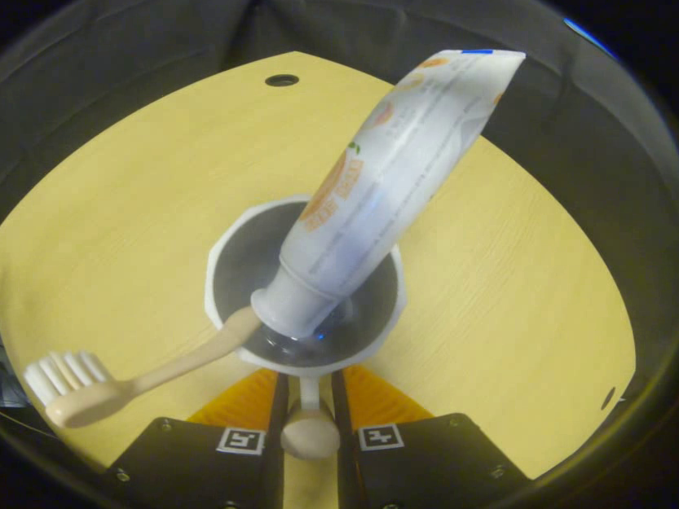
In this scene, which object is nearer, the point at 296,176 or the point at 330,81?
the point at 296,176

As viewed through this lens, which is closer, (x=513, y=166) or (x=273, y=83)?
(x=513, y=166)

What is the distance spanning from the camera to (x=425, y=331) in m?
0.200

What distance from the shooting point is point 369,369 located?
0.599 ft

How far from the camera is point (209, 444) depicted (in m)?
0.058

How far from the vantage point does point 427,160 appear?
0.250 feet

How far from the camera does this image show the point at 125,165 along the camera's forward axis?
26.9 centimetres

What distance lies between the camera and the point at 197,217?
0.767ft

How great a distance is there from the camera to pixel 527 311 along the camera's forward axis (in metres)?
0.212

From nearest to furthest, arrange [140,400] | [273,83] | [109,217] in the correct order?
[140,400], [109,217], [273,83]

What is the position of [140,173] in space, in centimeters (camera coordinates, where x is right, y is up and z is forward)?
(-24.8, 12.6, 26.1)

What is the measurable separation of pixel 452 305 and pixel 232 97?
46.4 centimetres

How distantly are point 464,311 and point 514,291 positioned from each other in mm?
69

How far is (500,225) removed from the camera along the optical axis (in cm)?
26.2

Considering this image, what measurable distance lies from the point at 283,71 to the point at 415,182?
0.540 meters

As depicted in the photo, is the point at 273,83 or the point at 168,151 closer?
the point at 168,151

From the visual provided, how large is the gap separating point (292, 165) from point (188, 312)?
19.7 cm

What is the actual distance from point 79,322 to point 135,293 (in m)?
0.091

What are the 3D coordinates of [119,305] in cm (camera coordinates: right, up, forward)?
(-20.4, -5.2, 18.4)

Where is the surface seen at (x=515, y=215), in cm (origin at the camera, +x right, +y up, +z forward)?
(21.6, 5.7, 27.3)

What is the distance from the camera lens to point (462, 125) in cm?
7.2

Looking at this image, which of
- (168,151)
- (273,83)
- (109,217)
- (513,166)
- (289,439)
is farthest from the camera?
(273,83)

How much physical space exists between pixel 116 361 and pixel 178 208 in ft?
0.614
